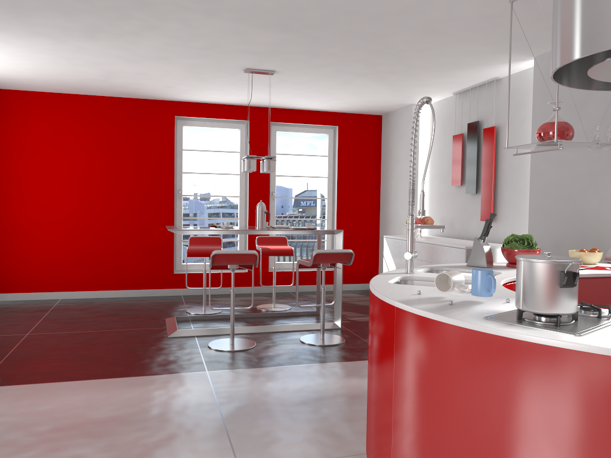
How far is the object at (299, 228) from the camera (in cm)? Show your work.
Edges: (289, 228), (311, 228)
Actual span ~ 21.6 cm
Span in pixels = 311 - 289 = 22 px
Focal length ~ 530 px
Depth = focal length * actual span / span in pixels = 530 * 21.6 / 22 = 520.4 cm
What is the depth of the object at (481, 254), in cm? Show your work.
Edges: (477, 237), (477, 266)
Actual span ~ 17.8 cm
Span in pixels = 266 - 237 = 29 px
Depth = focal length * actual span / span in pixels = 530 * 17.8 / 29 = 325.3 cm
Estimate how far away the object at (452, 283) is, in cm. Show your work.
Edges: (434, 283), (469, 285)
Actual span ~ 13.8 cm
Span in pixels = sqrt((469 - 434)**2 + (285 - 283)**2) = 35 px
Depth = focal length * actual span / span in pixels = 530 * 13.8 / 35 = 209.0 cm
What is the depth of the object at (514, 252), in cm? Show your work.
Edges: (501, 249), (540, 251)
Actual span ~ 24.3 cm
Span in pixels = sqrt((540 - 501)**2 + (251 - 249)**2) = 39 px
Depth = focal length * actual span / span in pixels = 530 * 24.3 / 39 = 330.2 cm
